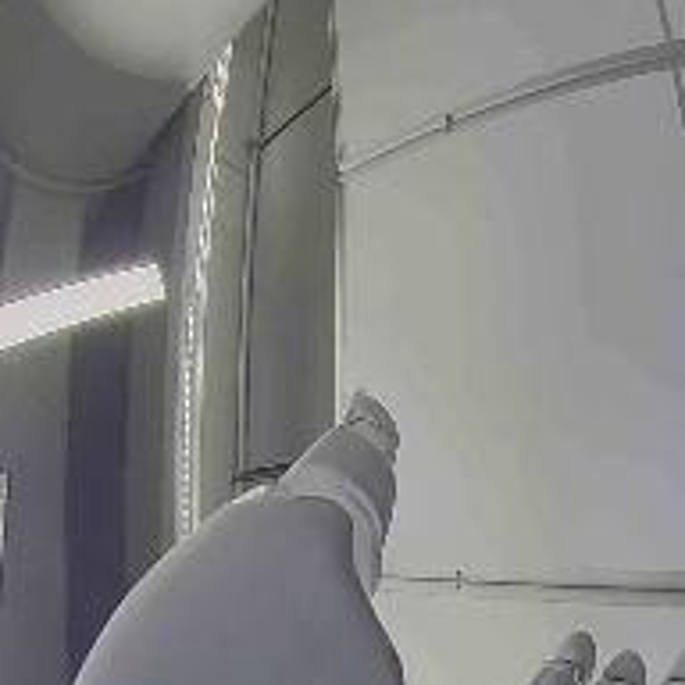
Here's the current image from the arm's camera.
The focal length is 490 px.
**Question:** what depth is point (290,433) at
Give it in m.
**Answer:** 1.60m.

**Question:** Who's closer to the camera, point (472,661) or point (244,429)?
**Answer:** Point (472,661).

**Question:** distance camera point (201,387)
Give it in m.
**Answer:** 1.64m.

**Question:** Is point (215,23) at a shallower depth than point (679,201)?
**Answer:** No.

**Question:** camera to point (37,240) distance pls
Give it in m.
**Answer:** 1.81m.

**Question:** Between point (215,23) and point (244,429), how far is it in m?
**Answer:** 1.12m.

